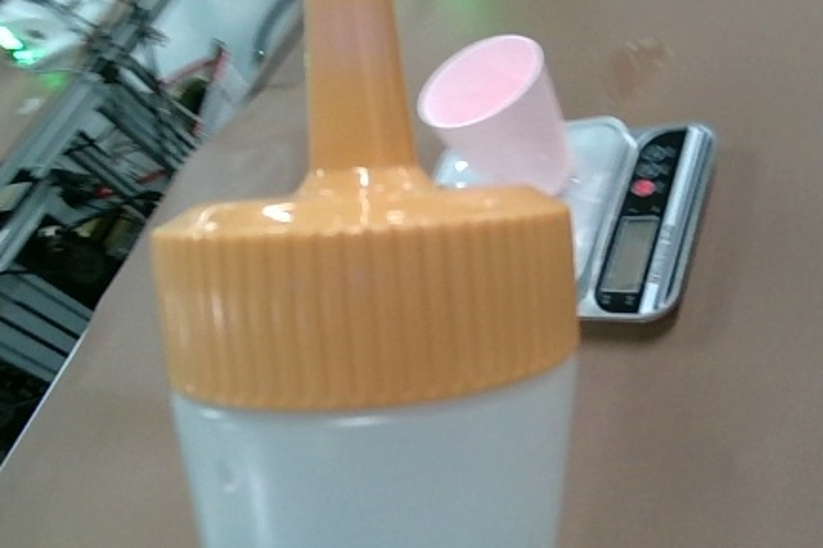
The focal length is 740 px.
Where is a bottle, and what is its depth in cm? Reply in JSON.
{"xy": [368, 328], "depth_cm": 8.4}
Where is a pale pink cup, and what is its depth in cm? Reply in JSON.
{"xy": [488, 101], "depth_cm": 40.8}
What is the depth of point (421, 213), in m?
0.086
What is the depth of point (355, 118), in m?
0.096
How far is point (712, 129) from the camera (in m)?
0.483
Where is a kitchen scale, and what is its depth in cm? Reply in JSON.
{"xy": [640, 182], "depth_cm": 45.9}
